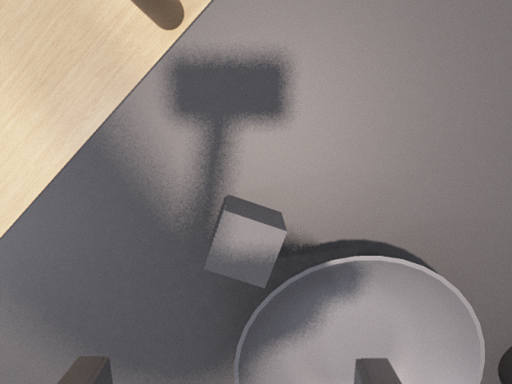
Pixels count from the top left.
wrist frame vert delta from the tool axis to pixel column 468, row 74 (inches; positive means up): 4
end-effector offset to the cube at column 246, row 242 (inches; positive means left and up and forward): [0, 0, 4]
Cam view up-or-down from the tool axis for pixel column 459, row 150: up
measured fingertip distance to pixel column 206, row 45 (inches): 8
